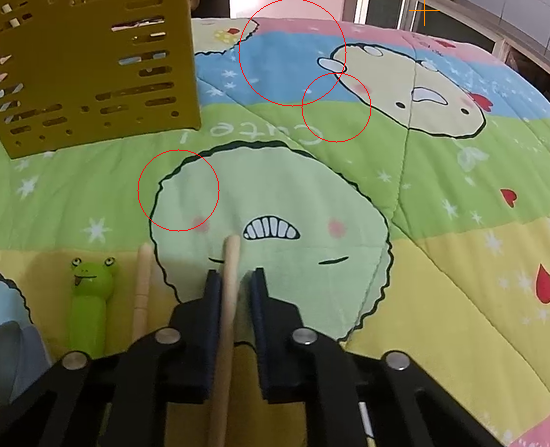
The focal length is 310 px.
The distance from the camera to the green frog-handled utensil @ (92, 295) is 10.4 centimeters.
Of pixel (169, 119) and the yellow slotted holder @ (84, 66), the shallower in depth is the yellow slotted holder @ (84, 66).
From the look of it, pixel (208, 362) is 7.5 centimeters from the camera.
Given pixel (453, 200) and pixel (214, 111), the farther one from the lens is pixel (214, 111).
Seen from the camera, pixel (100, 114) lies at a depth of 15.7 centimeters.
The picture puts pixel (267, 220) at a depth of 14.1 centimeters.
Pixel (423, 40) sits 30.6 centimeters from the camera.
